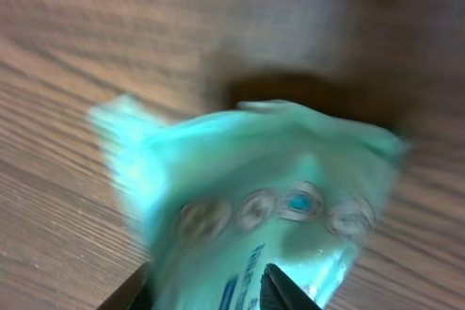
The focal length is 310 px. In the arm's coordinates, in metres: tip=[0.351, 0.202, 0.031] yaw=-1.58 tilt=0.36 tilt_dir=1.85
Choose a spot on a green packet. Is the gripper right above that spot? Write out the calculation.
Green packet: pixel (253, 184)
Spot straight below the gripper: (216, 261)
Offset right in the picture ~ 0.007 m
Offset up in the picture ~ 0.024 m
Picture right, in the arm's axes = (cos(yaw), sin(yaw)) = (cos(-1.58), sin(-1.58)) = (-0.009, -1.000)
Picture up, in the arm's axes = (-sin(yaw), cos(yaw)) = (1.000, -0.009)
Move = offset right * picture right + offset up * picture up = 0.007 * (-0.009, -1.000) + 0.024 * (1.000, -0.009) = (0.024, -0.007) m
Goal = tip + move = (0.351, 0.202) + (0.024, -0.007) = (0.375, 0.195) m
Distance to move = sqrt(0.024**2 + (-0.007)**2) = 0.025 m
Lined up (within 0.02 m)? 0.025 >= 0.02, so no
